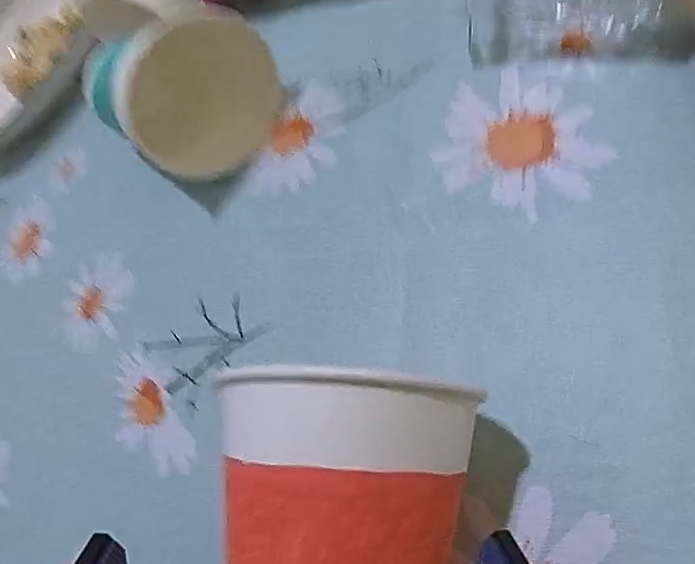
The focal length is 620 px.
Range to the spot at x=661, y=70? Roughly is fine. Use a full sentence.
In camera coordinates, the spot at x=661, y=70 has a depth of 8 inches.
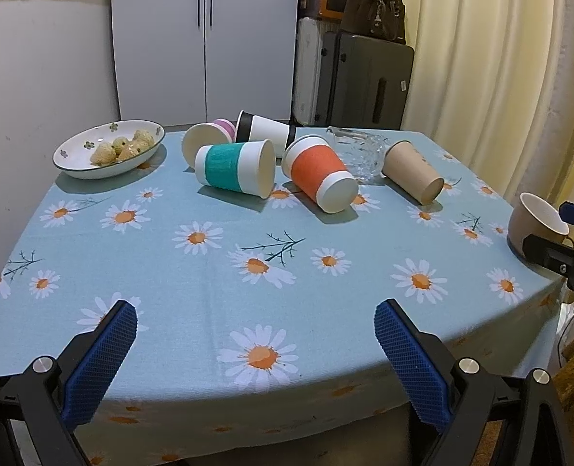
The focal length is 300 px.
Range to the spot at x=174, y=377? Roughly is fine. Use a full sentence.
In camera coordinates, the spot at x=174, y=377 has a depth of 8 inches.
